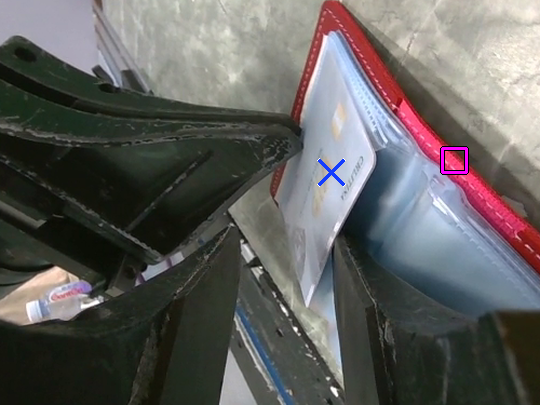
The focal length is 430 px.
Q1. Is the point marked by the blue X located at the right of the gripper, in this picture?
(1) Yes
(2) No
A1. (1)

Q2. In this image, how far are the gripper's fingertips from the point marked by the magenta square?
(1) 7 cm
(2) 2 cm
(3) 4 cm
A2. (1)

